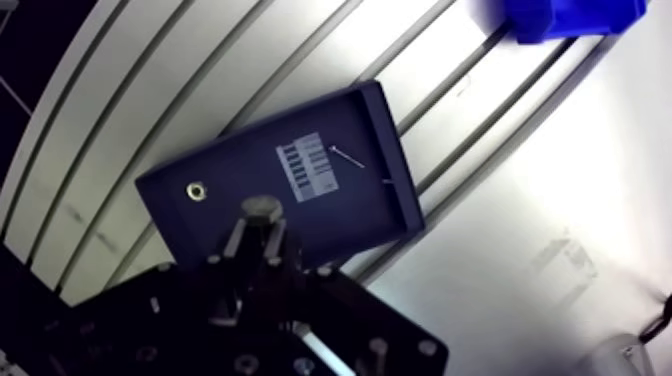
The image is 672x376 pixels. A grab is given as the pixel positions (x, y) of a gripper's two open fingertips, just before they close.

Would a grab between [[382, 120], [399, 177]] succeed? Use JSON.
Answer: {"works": false, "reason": "too_narrow"}

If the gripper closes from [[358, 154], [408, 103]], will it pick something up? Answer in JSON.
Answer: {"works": true}

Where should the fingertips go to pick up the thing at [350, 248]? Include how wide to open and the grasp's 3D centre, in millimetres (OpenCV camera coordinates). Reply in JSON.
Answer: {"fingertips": [[367, 168], [414, 130]], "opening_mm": 48, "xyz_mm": [47, -38, 299]}

